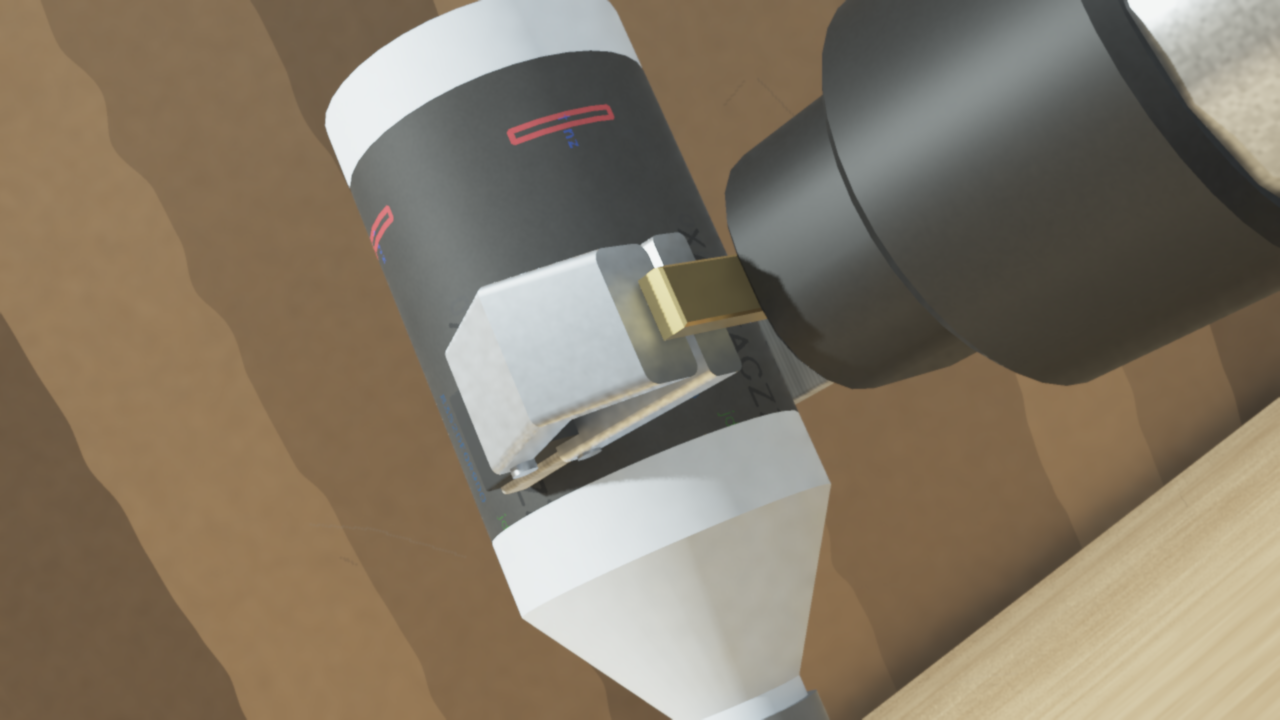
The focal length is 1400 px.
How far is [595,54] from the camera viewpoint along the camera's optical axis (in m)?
0.286

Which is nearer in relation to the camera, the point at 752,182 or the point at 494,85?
the point at 752,182

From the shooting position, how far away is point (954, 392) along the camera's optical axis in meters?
0.505

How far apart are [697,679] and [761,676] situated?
0.042 ft

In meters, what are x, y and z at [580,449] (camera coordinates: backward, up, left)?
(-0.242, -0.015, 0.010)

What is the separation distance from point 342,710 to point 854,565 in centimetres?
18.4

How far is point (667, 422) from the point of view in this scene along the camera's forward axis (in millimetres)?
262

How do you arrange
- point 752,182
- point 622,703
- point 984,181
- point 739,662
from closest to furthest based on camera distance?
point 984,181, point 752,182, point 739,662, point 622,703

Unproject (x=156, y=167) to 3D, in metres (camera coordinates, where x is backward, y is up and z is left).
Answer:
(-0.375, 0.052, 0.130)

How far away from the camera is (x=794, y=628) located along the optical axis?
0.906ft

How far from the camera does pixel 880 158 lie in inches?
7.83

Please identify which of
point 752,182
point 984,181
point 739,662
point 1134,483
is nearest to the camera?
point 984,181

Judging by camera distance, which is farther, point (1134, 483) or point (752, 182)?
point (1134, 483)

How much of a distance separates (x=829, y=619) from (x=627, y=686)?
0.222 m

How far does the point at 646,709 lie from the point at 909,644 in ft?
0.351

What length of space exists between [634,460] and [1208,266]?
0.364ft

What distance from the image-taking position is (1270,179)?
0.178 m

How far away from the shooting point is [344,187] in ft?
1.307

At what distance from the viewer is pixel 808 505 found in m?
0.273

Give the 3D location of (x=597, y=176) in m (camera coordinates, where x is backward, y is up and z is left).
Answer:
(-0.274, 0.036, 0.008)

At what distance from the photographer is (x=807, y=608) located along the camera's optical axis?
0.281 metres

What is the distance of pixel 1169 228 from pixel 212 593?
0.296 m

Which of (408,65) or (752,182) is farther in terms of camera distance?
(408,65)
